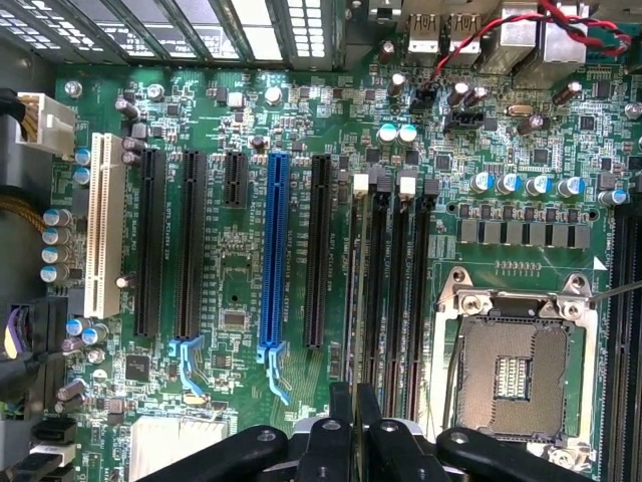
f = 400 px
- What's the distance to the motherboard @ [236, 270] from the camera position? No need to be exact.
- 19cm
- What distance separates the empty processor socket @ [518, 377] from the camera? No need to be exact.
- 19cm
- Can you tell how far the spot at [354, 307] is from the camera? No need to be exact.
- 19cm
